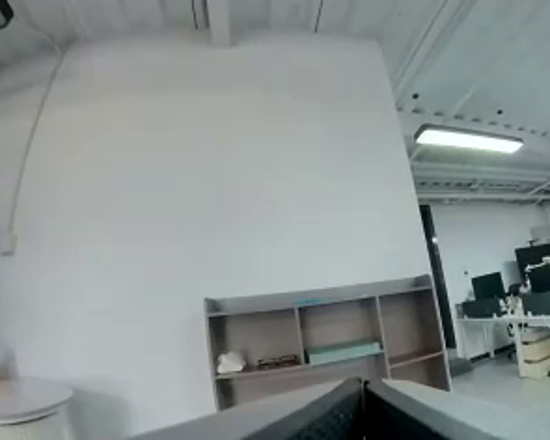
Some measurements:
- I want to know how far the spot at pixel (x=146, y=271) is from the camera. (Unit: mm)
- It's 1124mm away.
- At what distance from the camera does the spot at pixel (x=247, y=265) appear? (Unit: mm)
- Maybe 1137mm.
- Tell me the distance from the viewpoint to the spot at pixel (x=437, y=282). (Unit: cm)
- 352.5cm from the camera.
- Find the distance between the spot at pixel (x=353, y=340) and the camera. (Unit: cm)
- It's roughly 103.9cm from the lens.
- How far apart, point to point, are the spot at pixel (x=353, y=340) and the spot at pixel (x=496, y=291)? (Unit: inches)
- Straight line: 117.0in.
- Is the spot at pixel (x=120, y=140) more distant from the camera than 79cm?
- yes
